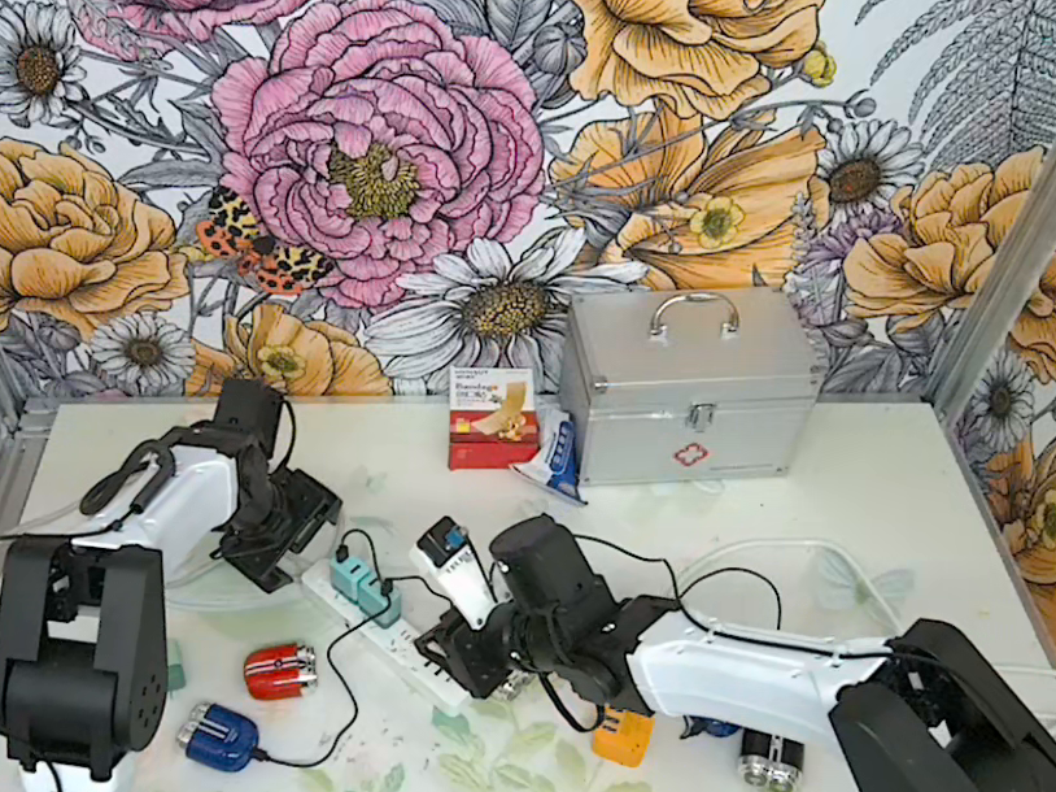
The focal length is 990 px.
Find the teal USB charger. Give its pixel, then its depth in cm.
(353, 581), 98.8 cm
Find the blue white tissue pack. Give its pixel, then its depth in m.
(554, 466), 1.126 m
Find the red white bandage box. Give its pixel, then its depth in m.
(493, 418), 1.169 m
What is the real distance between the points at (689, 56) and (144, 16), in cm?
51.0
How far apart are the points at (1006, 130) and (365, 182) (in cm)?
65.6
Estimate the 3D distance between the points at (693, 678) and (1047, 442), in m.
0.689
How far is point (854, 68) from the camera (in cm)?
94.9
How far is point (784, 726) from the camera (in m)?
0.591
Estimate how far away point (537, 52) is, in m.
0.937
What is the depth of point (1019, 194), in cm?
105.8
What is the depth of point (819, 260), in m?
1.128
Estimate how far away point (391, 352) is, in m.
1.223
